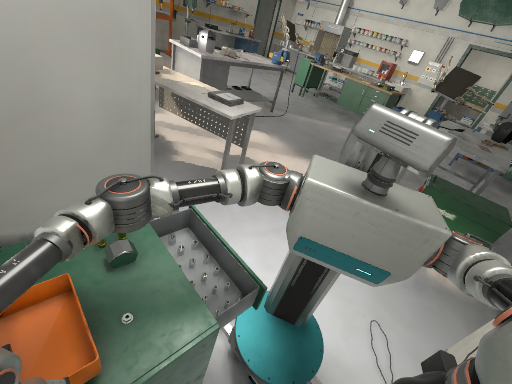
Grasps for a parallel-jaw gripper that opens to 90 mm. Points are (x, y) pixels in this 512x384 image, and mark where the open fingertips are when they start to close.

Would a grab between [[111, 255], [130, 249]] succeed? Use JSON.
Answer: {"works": false, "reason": "too_narrow"}

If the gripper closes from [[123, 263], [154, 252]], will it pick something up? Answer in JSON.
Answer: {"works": false, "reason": "finger_hits_object"}

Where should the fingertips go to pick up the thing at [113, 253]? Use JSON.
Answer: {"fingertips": [[104, 257], [137, 248]]}

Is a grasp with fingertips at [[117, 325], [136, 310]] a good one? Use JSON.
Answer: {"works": true}

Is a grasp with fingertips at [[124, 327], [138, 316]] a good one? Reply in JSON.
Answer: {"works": false, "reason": "slips"}

